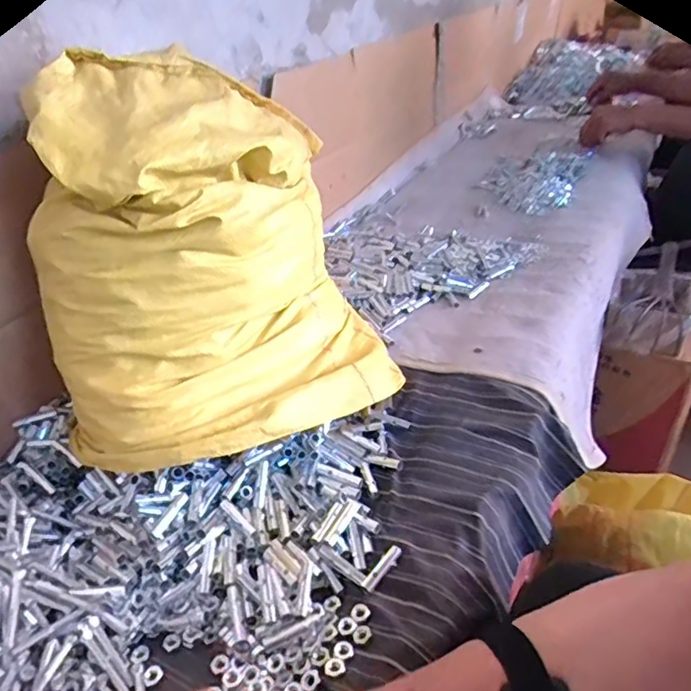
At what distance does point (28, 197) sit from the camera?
1.862 ft

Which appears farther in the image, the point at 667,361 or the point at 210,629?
the point at 667,361

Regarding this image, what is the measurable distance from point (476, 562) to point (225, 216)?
0.36 meters

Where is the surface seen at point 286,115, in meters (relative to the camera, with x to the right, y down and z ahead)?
(-0.060, -0.233, 0.560)

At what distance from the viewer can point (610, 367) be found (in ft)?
3.25

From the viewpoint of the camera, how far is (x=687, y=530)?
0.64 metres

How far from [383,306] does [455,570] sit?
1.397 feet

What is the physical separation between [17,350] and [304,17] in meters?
0.66

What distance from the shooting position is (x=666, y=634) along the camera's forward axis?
290 mm

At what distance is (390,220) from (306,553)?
747 mm

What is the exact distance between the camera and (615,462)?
110.0 cm

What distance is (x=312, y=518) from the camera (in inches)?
19.30

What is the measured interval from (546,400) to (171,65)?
51.1 centimetres

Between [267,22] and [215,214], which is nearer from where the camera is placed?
[215,214]

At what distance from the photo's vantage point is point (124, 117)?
44.1 centimetres

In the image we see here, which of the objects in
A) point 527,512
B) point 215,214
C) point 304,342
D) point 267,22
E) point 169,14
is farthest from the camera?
point 267,22

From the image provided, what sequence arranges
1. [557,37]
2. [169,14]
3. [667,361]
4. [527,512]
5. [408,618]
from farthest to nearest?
[557,37] > [667,361] > [169,14] > [527,512] > [408,618]

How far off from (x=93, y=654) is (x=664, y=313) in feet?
3.10

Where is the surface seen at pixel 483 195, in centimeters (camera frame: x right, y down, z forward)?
(28.7, -31.2, 115.0)

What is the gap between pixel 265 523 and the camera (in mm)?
497

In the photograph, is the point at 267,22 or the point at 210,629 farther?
the point at 267,22

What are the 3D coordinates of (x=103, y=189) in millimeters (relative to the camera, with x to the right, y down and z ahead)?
(-184, -119, 421)

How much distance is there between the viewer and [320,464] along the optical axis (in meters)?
0.54
